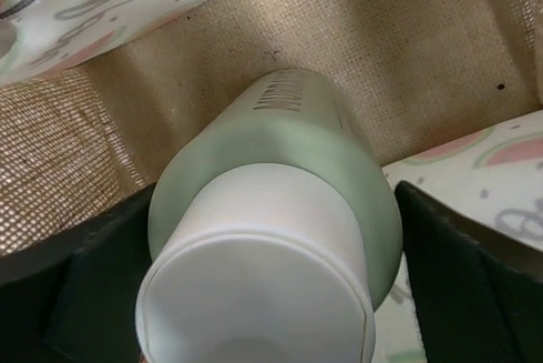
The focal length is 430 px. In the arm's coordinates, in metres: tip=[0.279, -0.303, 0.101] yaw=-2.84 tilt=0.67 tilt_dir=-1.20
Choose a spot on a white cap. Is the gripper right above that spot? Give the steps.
White cap: pixel (254, 313)
Spot straight below the gripper: (278, 192)
Error right in the image ≈ 0.001 m
Error up in the image ≈ 0.002 m
Image right, in the arm's axes = (cos(yaw), sin(yaw)) = (cos(-2.84), sin(-2.84)) = (-0.955, -0.297)
Image up, in the arm's axes = (-sin(yaw), cos(yaw)) = (0.297, -0.955)
Move = error right · image right + error up · image up = 0.001 · (-0.955, -0.297) + 0.002 · (0.297, -0.955) = (0.000, -0.002) m
Goal = tip + move = (0.279, -0.303) + (0.000, -0.002) = (0.279, -0.305) m
Distance to move = √(0.000² + (-0.002)²) = 0.002 m
Lined up (within 0.02 m)? 0.002 < 0.02, so yes
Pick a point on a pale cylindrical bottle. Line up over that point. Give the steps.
Pale cylindrical bottle: pixel (276, 222)
Spot straight below the gripper: (278, 192)
Error right in the image ≈ 0.005 m
Error up in the image ≈ 0.018 m (as if seen from straight overhead; perspective puts the point's pixel below the landing spot)
Image right, in the arm's axes = (cos(yaw), sin(yaw)) = (cos(-2.84), sin(-2.84)) = (-0.955, -0.297)
Image up, in the arm's axes = (-sin(yaw), cos(yaw)) = (0.297, -0.955)
Move = error right · image right + error up · image up = 0.005 · (-0.955, -0.297) + 0.018 · (0.297, -0.955) = (0.001, -0.019) m
Goal = tip + move = (0.279, -0.303) + (0.001, -0.019) = (0.280, -0.322) m
Distance to move = √(0.001² + (-0.019)²) = 0.019 m
Lined up before the move (within 0.02 m)? 0.019 < 0.02, so yes
